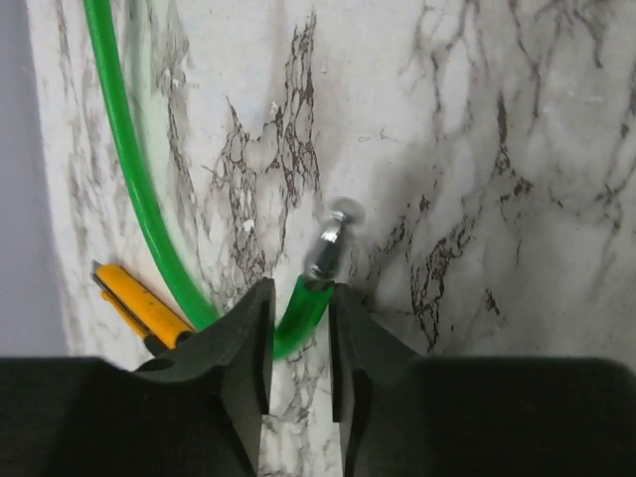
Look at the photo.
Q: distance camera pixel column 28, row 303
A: That's 0.428 m.
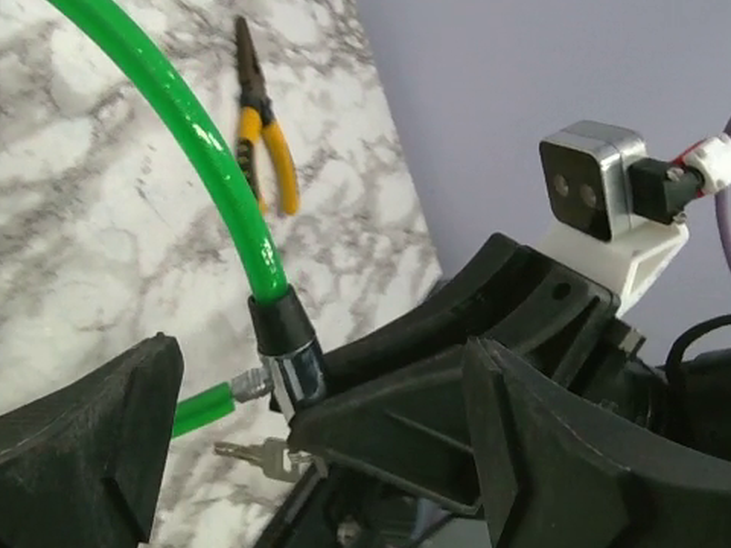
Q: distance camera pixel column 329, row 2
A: That's 0.615 m.
